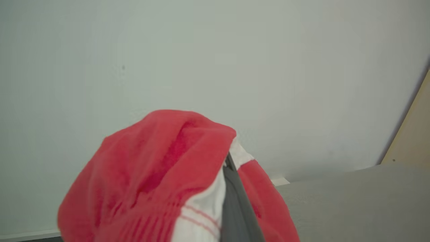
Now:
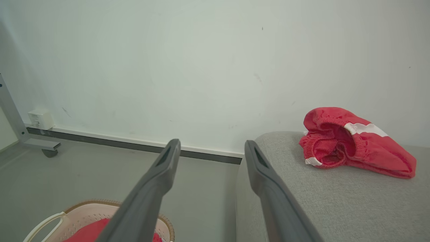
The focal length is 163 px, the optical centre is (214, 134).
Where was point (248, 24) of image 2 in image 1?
[118, 58]
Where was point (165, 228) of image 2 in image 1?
out of view
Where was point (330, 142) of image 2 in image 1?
out of view
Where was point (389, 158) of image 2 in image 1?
out of view
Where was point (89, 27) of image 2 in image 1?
out of view
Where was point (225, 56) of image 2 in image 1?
[96, 102]
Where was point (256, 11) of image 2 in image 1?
[126, 43]
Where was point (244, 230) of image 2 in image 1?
out of view
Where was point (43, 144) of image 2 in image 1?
out of view
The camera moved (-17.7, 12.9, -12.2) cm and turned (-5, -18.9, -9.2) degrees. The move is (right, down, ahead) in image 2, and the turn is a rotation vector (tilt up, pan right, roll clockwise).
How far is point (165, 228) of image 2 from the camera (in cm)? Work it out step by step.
Match in image 1: out of view, so can't triangulate
Depth by eye: about 41.5 cm
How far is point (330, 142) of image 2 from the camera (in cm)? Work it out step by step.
Match in image 1: out of view, so can't triangulate
Depth by eye: about 30.6 cm
